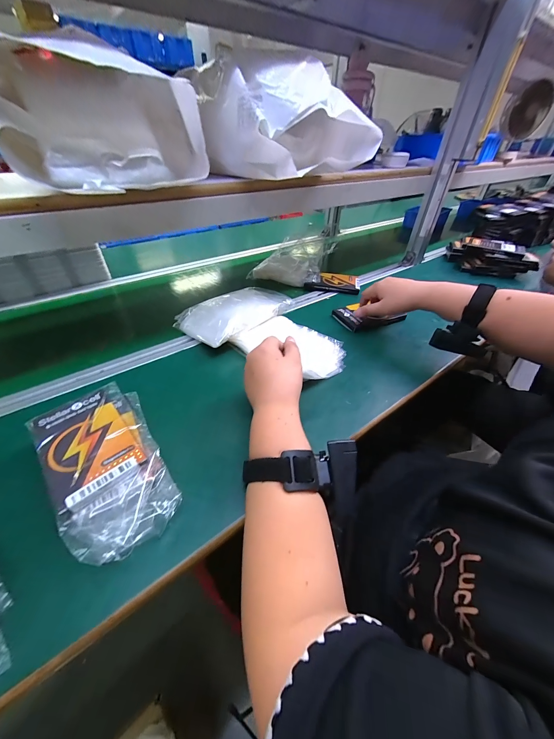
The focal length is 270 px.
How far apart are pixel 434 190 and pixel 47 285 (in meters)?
0.96

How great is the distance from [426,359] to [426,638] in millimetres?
395

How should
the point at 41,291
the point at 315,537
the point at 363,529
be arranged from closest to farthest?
the point at 315,537, the point at 363,529, the point at 41,291

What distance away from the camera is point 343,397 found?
0.39m

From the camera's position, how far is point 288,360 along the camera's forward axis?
330 mm

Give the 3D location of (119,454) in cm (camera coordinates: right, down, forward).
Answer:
(-15.7, 8.5, 27.0)

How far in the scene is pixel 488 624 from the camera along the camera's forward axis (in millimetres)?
130

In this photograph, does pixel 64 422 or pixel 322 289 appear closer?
pixel 64 422

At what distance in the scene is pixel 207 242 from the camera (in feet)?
2.81

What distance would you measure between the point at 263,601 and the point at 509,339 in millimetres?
441

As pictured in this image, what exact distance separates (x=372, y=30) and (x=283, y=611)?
3.310ft

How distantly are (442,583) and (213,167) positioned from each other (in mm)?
605

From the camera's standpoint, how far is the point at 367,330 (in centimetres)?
53.9

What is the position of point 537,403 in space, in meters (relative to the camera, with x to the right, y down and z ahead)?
(0.703, 0.091, 0.731)

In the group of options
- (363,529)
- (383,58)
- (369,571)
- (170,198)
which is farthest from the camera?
(383,58)

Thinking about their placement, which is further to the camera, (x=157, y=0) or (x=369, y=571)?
(x=157, y=0)

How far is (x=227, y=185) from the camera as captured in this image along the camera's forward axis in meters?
0.41

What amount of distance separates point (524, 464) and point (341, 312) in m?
0.42

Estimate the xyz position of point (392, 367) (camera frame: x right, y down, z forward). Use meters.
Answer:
(0.196, -0.004, 0.461)

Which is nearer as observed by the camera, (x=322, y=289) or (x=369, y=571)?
(x=369, y=571)

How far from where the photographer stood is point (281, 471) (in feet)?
0.80

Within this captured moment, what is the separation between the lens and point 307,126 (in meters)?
0.41

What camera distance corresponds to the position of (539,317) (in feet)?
1.20
